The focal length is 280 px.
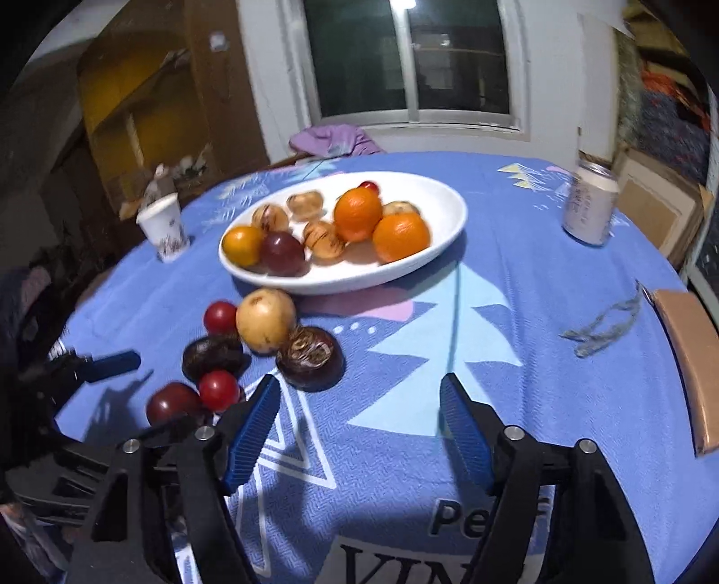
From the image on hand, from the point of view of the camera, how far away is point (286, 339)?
0.565 feet

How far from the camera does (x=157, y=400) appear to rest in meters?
0.125

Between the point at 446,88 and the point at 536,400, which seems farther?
the point at 446,88

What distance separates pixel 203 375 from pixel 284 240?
0.124m

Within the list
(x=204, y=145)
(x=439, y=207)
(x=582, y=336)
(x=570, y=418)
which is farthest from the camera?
(x=204, y=145)

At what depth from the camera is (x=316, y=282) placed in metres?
0.181

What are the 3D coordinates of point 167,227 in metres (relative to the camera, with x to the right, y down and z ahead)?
(-0.276, -0.113, 0.312)

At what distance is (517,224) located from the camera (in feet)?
0.917

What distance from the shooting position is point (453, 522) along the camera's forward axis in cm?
9.4

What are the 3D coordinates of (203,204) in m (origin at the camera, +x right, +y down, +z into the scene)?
(-0.356, -0.231, 0.522)

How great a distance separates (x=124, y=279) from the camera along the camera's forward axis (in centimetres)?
32.1

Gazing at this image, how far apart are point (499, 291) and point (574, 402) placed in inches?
4.20

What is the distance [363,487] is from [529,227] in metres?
0.311

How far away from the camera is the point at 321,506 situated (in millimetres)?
110

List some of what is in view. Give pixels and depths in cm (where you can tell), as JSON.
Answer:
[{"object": "paper cup", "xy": [162, 226], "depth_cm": 30.5}, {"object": "yellow round fruit", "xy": [266, 320], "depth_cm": 17.2}, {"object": "white plate", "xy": [450, 210], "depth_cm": 26.4}, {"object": "drink can", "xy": [588, 205], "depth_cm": 21.0}, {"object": "dark red plum", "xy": [173, 404], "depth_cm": 12.7}, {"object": "grey cord", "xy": [597, 341]}]

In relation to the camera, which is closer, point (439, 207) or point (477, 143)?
point (439, 207)

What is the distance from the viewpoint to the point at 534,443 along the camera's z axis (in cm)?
6.4

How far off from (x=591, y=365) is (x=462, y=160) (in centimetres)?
47.9
